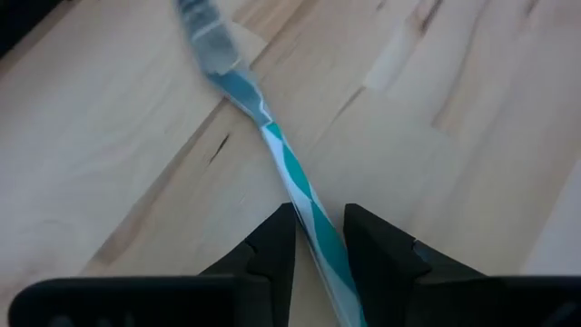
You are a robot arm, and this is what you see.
the teal-and-white handle at (304, 196) distance from the surface at (57, 84):
110 millimeters.
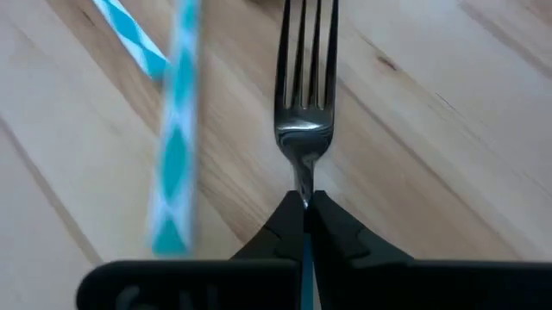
the fork at (304, 127) distance from the surface at (313, 160):
14 millimeters.
